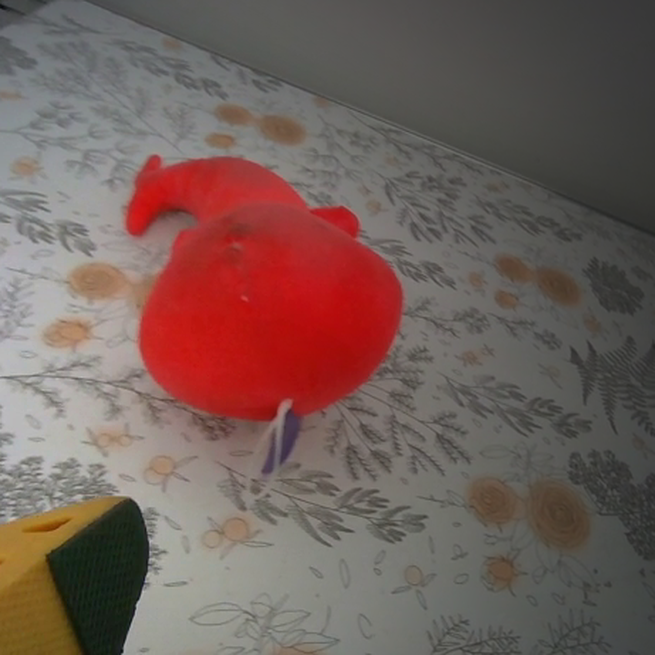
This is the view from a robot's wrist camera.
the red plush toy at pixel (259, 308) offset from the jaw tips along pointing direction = 142mm.
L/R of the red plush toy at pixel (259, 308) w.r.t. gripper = Left.
